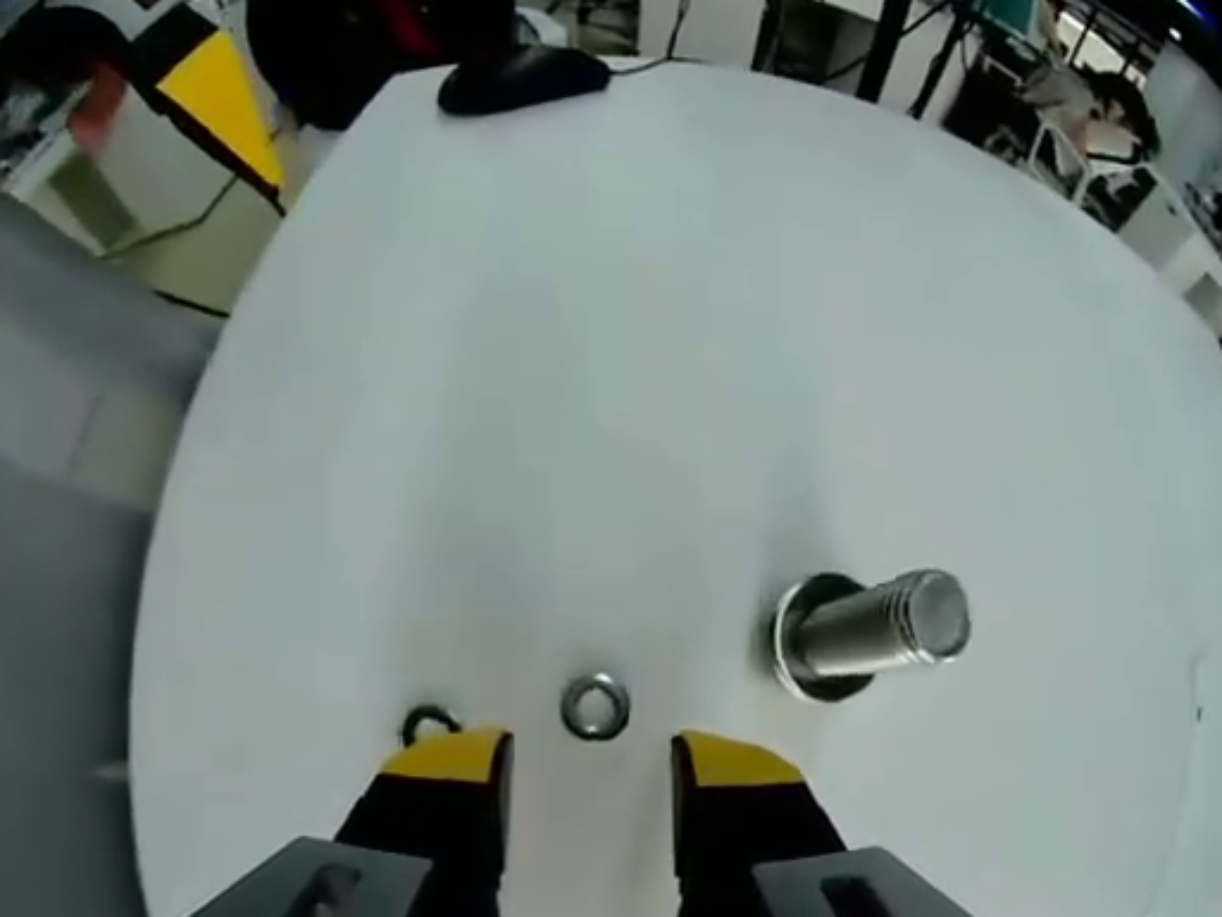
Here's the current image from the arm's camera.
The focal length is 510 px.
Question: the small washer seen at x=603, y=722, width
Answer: 1.9 cm

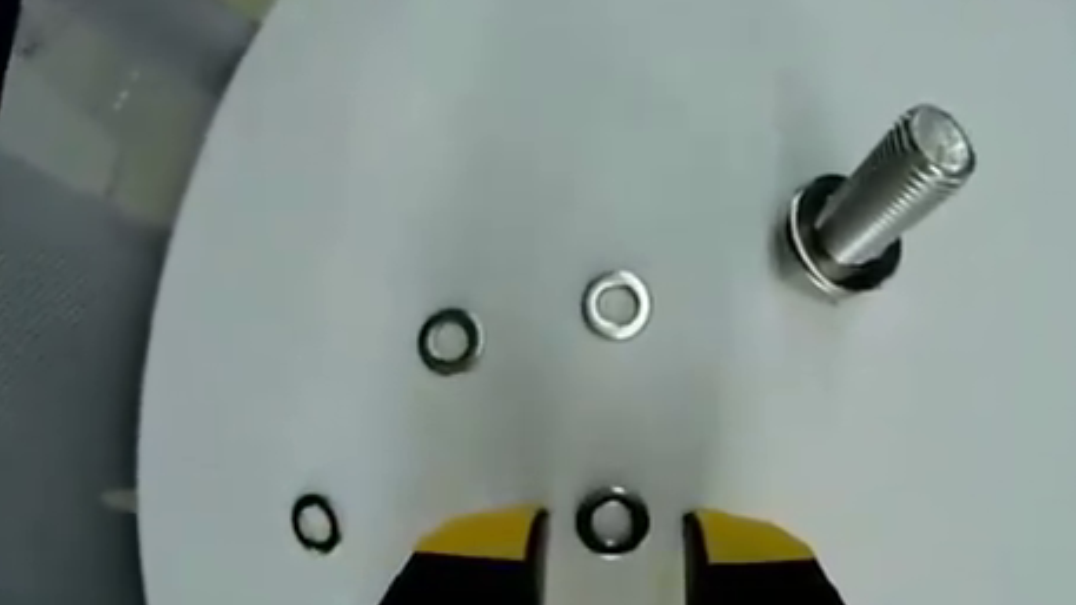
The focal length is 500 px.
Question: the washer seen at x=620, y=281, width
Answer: 1.8 cm

